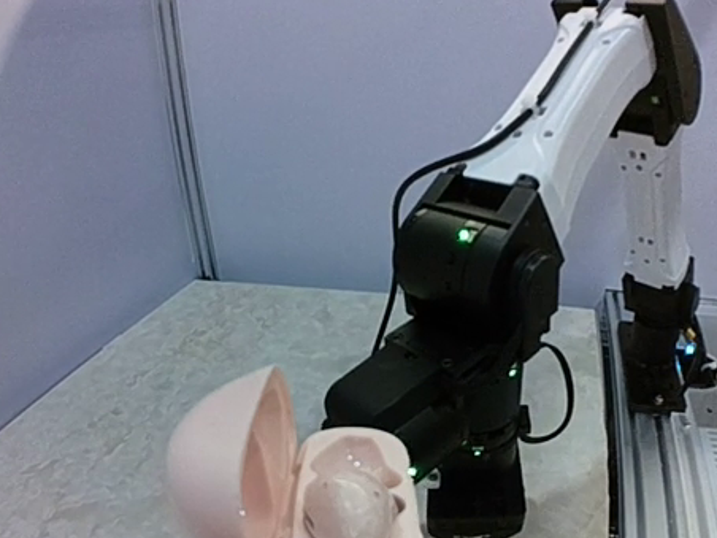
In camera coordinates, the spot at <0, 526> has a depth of 42.2 centimetres.
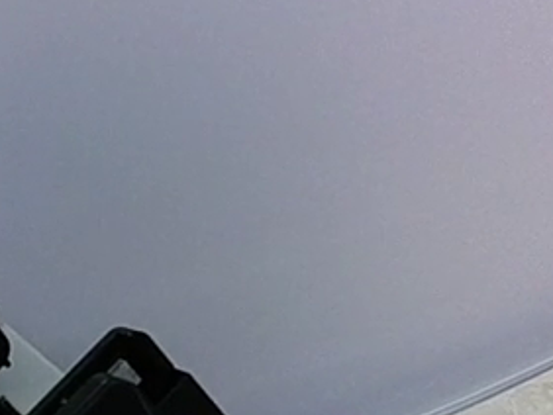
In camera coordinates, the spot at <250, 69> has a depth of 51.9 centimetres.
